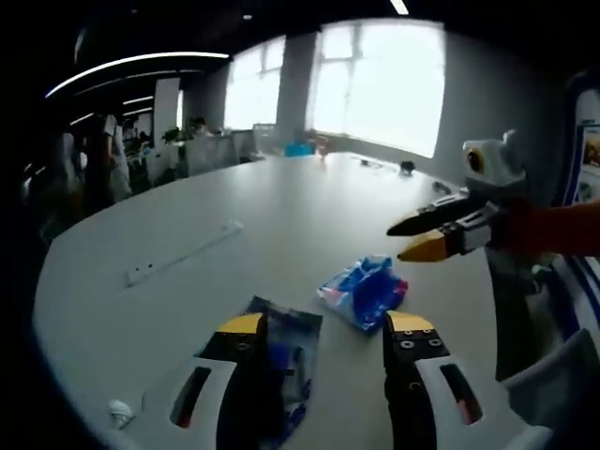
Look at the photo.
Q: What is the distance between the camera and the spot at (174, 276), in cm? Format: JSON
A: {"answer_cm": 27.5}
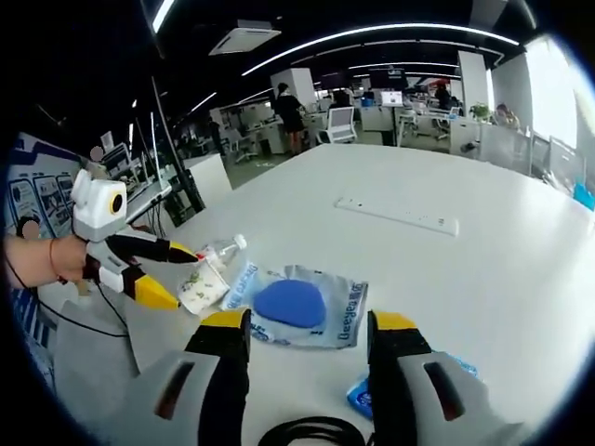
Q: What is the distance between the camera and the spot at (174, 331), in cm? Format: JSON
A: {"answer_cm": 25.1}
